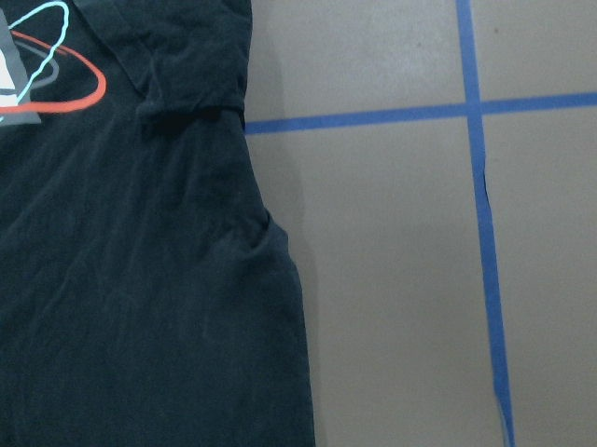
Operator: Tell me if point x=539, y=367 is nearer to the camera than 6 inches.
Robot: no
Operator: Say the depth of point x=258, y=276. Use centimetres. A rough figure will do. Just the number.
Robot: 29
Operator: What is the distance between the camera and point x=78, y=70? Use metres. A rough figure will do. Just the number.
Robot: 0.33
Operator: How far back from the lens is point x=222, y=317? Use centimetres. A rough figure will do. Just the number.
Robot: 29
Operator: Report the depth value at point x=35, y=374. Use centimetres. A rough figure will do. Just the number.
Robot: 30
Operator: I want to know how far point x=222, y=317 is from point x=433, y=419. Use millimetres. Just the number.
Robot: 152
